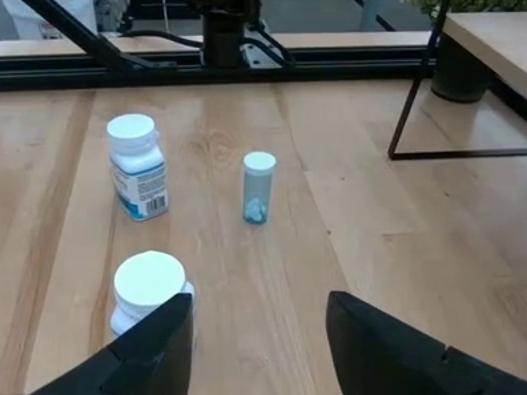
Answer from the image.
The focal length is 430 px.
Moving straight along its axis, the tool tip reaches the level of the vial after 10.2in.
